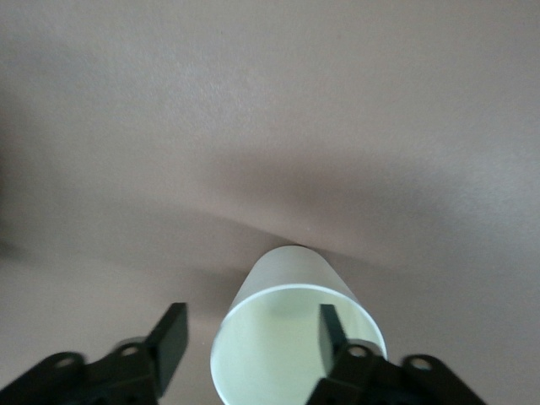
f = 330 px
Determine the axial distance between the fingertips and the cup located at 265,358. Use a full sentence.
The forward distance from the fingertips along the approach axis to the cup located at 265,358 is 1.8 cm.
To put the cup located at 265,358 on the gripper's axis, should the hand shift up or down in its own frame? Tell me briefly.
Move the gripper down.
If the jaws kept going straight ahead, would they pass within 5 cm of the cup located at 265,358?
Yes
